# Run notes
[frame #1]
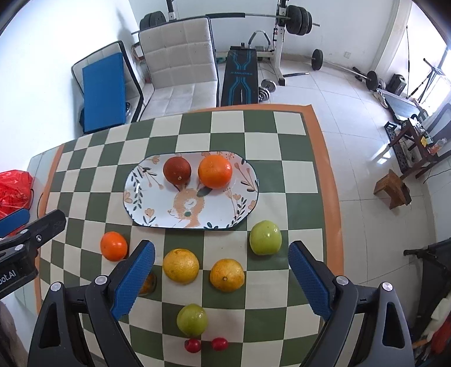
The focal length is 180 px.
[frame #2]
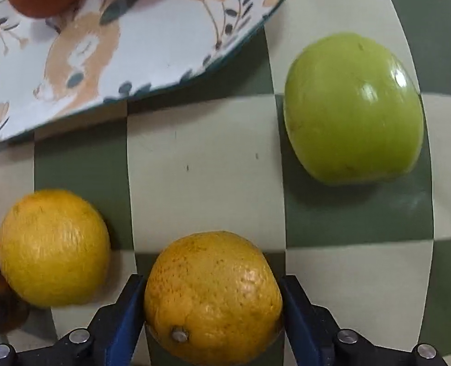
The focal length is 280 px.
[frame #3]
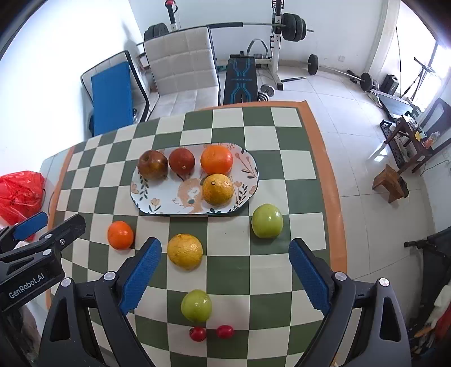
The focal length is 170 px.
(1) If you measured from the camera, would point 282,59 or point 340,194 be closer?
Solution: point 340,194
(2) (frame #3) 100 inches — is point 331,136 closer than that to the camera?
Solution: yes
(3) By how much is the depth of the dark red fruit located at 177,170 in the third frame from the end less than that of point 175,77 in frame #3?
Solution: 21.3 inches
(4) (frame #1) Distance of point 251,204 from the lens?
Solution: 12.5 inches
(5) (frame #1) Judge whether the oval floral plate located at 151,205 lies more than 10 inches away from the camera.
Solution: yes
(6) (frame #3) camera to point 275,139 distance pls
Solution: 15.2 inches
